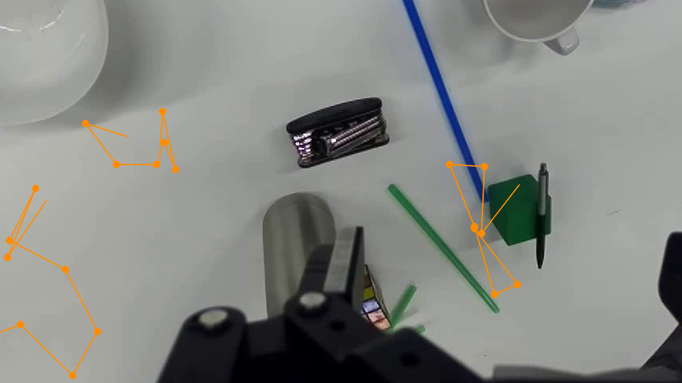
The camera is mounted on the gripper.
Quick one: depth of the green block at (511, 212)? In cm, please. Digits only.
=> 54.8
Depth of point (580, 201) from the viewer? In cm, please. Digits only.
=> 60.8
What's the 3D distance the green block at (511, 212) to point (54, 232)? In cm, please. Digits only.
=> 43.9
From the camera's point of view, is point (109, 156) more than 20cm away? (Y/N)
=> Y
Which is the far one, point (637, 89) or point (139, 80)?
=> point (637, 89)
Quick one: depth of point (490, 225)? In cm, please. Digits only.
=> 60.7
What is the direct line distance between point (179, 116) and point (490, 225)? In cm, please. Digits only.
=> 34.7
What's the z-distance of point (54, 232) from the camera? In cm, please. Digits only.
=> 52.9
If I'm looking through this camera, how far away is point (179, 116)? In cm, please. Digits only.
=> 48.8
